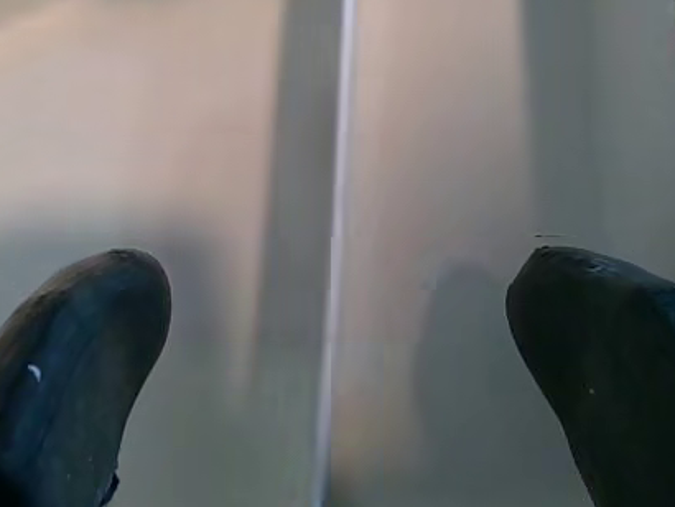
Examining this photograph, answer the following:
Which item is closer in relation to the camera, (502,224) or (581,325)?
(581,325)

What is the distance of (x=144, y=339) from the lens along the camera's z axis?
0.09m

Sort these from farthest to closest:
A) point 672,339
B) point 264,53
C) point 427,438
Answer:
point 264,53 → point 427,438 → point 672,339

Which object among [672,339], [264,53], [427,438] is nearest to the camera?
[672,339]

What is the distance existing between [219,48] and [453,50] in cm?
5.3

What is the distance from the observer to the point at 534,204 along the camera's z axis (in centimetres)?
12.4

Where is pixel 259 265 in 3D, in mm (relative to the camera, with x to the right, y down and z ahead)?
(-16, 3, 139)

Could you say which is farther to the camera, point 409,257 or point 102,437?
point 409,257

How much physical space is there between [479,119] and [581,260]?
0.05 meters

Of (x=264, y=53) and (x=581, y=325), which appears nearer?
(x=581, y=325)

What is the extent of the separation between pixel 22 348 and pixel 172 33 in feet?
0.35

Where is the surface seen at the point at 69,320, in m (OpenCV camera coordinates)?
(-0.029, 0.007, 0.070)

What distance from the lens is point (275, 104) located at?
14.2cm

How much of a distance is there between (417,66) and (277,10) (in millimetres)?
39

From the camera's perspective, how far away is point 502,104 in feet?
0.43

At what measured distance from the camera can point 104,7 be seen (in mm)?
153

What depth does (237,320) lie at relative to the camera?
0.13 metres

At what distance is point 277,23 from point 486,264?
0.07 m

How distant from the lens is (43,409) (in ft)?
0.20

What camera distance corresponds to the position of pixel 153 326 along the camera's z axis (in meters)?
0.10

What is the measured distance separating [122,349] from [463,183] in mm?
70

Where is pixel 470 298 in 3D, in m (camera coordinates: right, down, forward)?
(0.022, 0.007, 0.113)

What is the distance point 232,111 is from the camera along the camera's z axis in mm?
150
